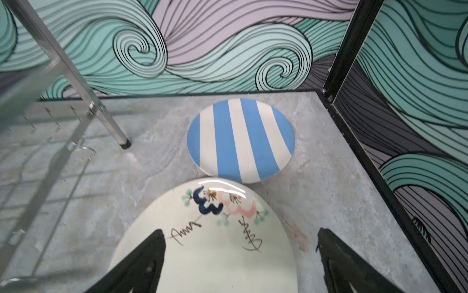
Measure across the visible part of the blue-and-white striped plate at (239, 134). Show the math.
True size ≈ 20.0 cm
Opposite edges: (189, 128), (293, 151)
Apparent size = sqrt((293 - 189)^2 + (151 - 128)^2) = 107 px
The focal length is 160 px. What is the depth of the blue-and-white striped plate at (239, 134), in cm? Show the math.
Distance from the camera = focal length * true size / apparent size = 160 * 20.0 / 107 = 29.9 cm
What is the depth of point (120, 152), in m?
0.294
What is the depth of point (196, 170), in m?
0.276
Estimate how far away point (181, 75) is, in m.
0.415
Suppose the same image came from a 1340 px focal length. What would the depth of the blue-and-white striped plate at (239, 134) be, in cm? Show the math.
Distance from the camera = focal length * true size / apparent size = 1340 * 20.0 / 107 = 250.5 cm
